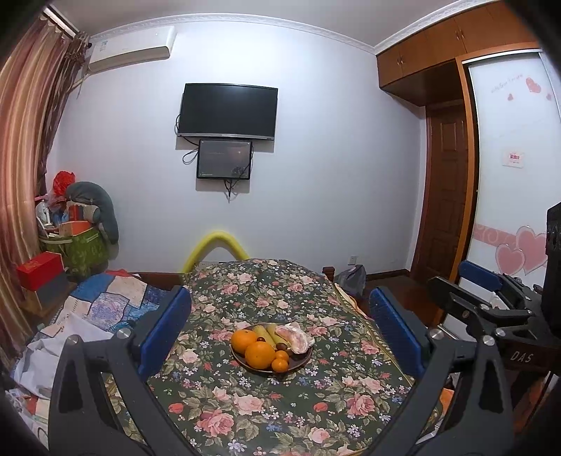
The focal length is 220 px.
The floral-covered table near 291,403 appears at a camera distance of 0.30 m.
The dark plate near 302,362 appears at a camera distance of 0.40 m.
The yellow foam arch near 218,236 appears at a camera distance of 1.62 m.
